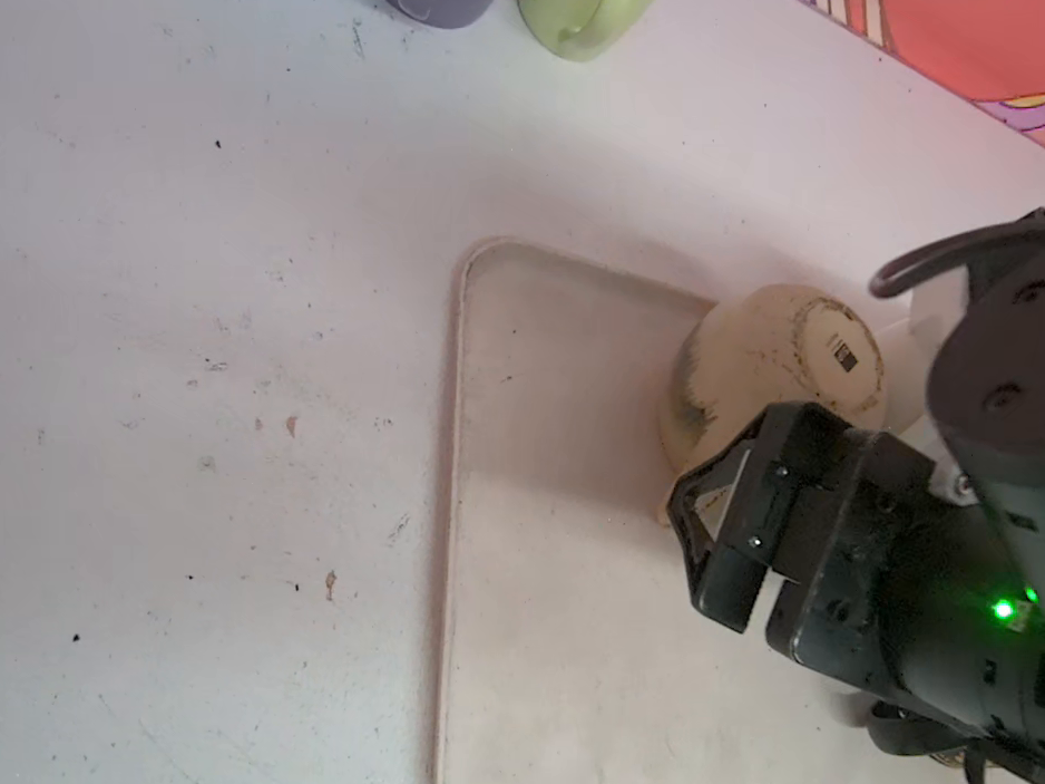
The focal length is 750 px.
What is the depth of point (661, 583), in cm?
36.5
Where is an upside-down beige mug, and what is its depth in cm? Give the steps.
Pixel: (775, 377)
Endpoints: (667, 394), (877, 343)
Size in pixels = √((877 - 667)² + (394 - 343)²) = 216 px
True size ≈ 9.9 cm
Depth = focal length · true size / size in pixels = 750 · 9.9 / 216 = 34.4 cm
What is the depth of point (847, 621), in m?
0.211
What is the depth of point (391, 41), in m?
0.385
